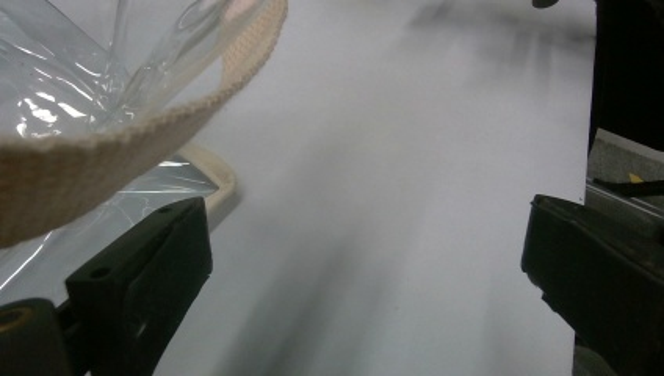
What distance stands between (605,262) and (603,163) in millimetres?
1507

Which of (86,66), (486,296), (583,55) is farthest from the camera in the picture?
(583,55)

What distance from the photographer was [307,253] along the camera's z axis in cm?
15.8

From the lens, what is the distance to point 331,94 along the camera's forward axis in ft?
0.778

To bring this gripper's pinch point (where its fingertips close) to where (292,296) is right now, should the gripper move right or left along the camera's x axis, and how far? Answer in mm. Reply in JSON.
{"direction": "left", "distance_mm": 27}

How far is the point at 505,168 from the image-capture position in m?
0.216

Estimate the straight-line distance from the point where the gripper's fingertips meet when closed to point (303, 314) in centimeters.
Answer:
5.6

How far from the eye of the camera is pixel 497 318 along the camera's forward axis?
0.495 feet

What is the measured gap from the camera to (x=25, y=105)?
18.8 centimetres

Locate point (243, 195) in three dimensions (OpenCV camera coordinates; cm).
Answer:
(-4.5, 0.3, 17.3)

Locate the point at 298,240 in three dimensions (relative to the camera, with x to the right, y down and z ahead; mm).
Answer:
(-16, 25, 161)

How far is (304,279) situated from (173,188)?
76 millimetres

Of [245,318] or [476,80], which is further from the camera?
[476,80]

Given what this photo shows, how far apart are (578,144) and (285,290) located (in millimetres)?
235

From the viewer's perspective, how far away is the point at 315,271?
0.153 meters

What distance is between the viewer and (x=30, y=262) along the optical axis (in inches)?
5.21

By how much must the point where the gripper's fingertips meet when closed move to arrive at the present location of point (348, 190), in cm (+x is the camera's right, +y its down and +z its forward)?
(-0.1, -0.6, 7.2)

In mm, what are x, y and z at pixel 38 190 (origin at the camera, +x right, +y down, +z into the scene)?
(-32, 0, 37)

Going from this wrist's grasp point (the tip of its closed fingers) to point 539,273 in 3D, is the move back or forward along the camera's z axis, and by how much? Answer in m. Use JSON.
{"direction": "back", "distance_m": 0.029}

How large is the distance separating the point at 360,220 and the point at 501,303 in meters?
0.076

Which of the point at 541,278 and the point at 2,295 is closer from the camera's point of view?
the point at 541,278

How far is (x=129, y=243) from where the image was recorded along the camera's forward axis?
0.210ft

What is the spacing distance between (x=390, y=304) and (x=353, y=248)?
0.101 ft

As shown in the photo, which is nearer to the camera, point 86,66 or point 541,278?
point 541,278

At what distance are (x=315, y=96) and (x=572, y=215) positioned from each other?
184 millimetres

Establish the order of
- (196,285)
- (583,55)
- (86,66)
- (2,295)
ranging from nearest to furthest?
(196,285) < (2,295) < (86,66) < (583,55)

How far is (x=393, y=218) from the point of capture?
0.178 m
